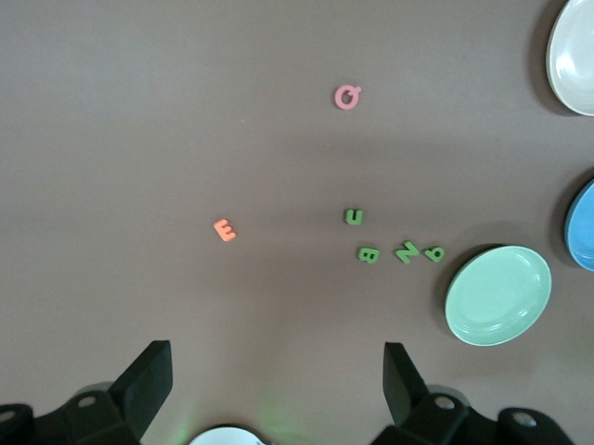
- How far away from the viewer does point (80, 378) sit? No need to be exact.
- ~0.60 m
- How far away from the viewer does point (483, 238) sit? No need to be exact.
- ~0.62 m
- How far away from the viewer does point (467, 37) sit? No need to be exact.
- ~0.51 m
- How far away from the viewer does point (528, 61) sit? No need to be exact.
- ~0.53 m
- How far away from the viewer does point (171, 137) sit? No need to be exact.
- ~0.49 m
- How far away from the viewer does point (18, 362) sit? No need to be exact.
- ~0.57 m
